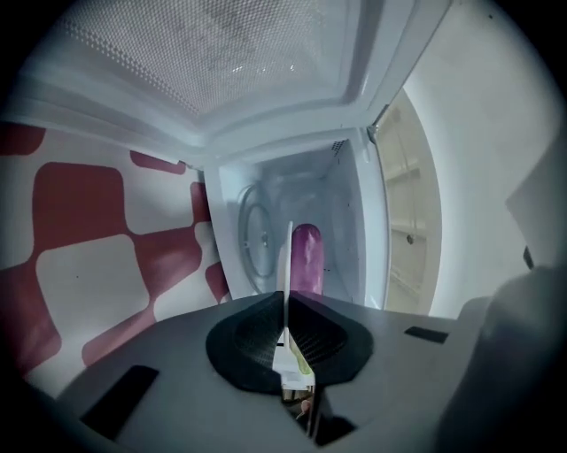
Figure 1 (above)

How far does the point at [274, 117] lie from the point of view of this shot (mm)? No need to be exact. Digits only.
104

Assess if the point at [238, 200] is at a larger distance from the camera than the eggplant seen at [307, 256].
Yes.

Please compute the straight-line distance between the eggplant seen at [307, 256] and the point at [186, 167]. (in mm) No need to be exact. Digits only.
201

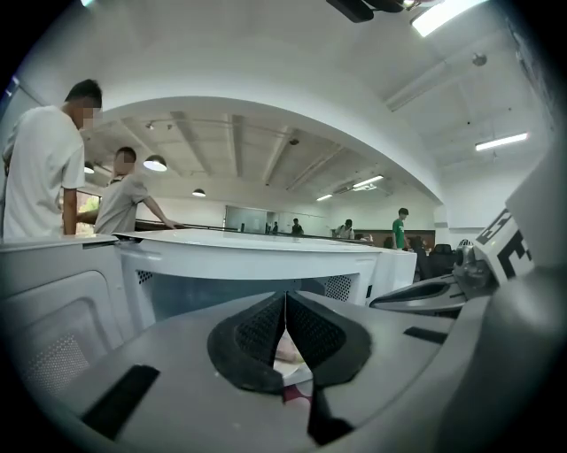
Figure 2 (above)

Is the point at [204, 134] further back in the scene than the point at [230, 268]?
Yes.

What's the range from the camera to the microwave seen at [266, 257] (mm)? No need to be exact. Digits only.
130

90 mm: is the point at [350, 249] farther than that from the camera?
Yes.

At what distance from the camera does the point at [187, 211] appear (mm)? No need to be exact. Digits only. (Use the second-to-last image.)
153

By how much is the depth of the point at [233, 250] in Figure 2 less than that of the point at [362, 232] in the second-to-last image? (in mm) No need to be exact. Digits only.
37

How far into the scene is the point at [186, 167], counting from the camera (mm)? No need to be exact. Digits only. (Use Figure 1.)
155

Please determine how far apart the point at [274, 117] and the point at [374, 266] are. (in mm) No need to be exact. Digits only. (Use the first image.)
206

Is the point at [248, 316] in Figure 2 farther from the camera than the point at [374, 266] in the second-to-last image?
No.

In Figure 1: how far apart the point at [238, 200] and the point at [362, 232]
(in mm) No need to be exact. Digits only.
188

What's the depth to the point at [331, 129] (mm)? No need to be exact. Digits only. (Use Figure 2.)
1323

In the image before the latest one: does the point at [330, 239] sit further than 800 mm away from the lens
No.

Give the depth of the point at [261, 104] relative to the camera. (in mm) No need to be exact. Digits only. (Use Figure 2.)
1019

